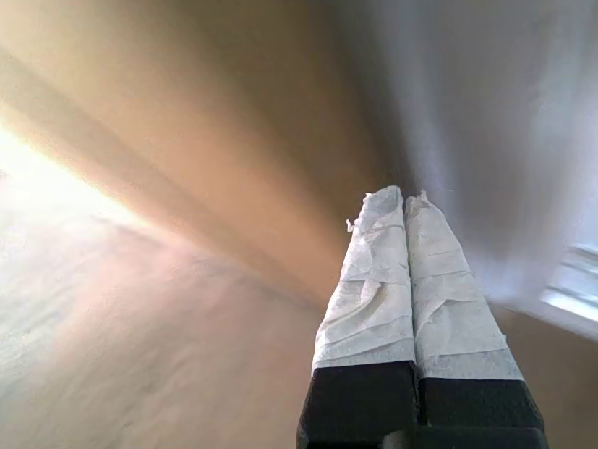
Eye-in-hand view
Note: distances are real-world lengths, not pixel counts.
Prompt: So how far is the spot at column 133, row 353 from the spot at column 293, row 415? Roughly is fine. Use a full sentence.
Response: From the spot at column 133, row 353 to the spot at column 293, row 415 it is 32 cm.

Prompt: Which of the spot at column 133, row 353 and the spot at column 293, row 415 is at the front, depth-wise? Use a full sentence.
Response: Comparing how far the spot at column 133, row 353 and the spot at column 293, row 415 are from the camera, the nearer is the spot at column 293, row 415.

Prompt: Tell me the distance between the camera and the spot at column 215, row 388. Roughly is fine. Use a full sentence.
Response: The distance between the lens and the spot at column 215, row 388 is 79 cm.

Prompt: Guess how far the spot at column 542, row 374 is from the lens. Roughly is fine. Use a full sentence.
Response: The distance from the camera to the spot at column 542, row 374 is 63 cm.

Prompt: nearer the camera? the spot at column 50, row 333 or the spot at column 186, row 378
Use a full sentence.
Response: Comparing the spot at column 50, row 333 and the spot at column 186, row 378, the smaller distance from the camera belongs to the spot at column 186, row 378.

